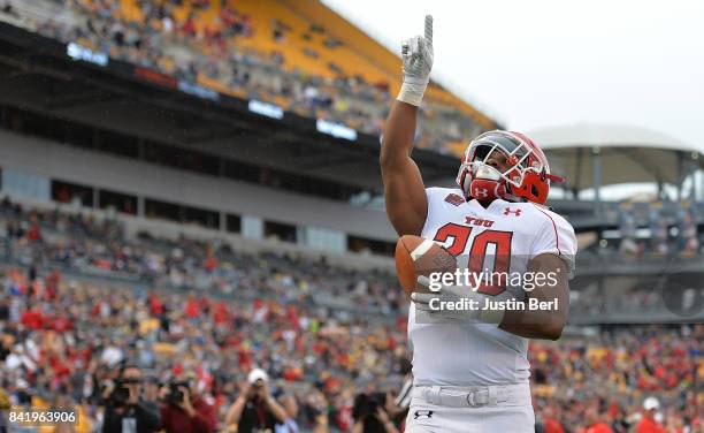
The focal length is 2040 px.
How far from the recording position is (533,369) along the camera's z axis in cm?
4484

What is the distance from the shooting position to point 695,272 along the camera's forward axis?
4284 cm

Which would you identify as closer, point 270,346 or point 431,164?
point 270,346

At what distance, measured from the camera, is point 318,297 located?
171 ft

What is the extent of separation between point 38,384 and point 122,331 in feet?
27.6

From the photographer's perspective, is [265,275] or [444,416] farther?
[265,275]

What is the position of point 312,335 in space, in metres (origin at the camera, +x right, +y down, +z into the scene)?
(-0.87, 2.61, 44.78)

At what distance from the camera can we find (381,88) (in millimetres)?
65937

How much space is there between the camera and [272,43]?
64687mm

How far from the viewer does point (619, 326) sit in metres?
65.8

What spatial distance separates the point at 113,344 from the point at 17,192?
1777cm

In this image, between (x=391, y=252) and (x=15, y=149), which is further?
(x=391, y=252)

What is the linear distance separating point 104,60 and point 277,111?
8.98 metres

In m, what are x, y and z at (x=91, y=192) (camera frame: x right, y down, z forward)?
(-6.51, -0.59, 51.09)

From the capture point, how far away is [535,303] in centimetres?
595

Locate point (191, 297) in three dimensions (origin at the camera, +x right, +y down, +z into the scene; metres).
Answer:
(-3.33, 1.68, 42.41)

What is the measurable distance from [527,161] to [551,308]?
96 centimetres

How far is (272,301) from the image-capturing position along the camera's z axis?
47844 millimetres

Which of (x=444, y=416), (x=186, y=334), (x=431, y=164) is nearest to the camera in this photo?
(x=444, y=416)

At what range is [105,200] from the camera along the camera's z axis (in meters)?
51.6

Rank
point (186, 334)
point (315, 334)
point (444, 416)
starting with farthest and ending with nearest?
point (315, 334)
point (186, 334)
point (444, 416)

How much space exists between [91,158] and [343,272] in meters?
11.7

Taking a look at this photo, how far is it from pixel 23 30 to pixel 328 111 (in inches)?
687
